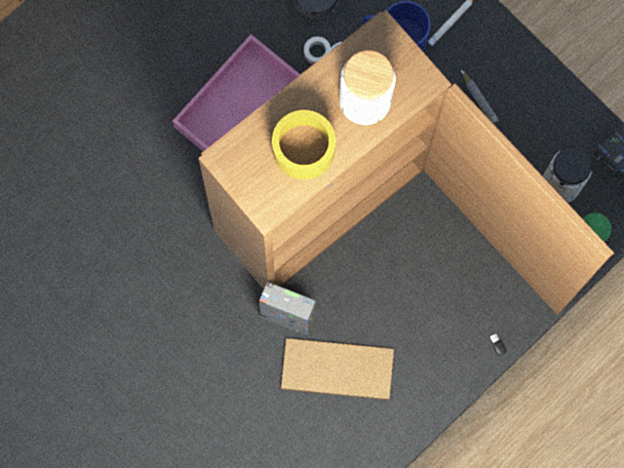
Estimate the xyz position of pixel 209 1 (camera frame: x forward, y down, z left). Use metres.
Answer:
(3.296, -0.435, 0.192)

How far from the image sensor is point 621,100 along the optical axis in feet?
12.88

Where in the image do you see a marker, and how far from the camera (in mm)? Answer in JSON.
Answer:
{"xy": [480, 98], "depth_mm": 3245}

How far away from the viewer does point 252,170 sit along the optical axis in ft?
8.82

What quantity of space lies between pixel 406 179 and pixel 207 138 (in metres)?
0.37

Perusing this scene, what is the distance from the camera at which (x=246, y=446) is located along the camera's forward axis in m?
3.12

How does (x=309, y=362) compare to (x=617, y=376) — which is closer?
(x=309, y=362)

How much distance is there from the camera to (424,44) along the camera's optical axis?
3.23m

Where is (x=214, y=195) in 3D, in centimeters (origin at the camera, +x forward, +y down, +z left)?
(284.9, -6.2, 15.8)

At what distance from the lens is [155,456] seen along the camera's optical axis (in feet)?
10.23

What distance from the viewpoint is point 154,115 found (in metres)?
3.25

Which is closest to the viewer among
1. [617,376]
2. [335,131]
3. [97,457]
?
[335,131]

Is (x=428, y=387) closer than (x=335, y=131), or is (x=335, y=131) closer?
(x=335, y=131)

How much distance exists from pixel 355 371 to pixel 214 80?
0.59 m

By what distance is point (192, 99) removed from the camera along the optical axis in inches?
126.49

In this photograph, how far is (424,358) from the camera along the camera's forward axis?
3.16 metres

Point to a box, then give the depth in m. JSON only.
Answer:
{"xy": [287, 308], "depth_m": 3.001}

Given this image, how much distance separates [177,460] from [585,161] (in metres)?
0.89

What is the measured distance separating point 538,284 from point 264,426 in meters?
0.55
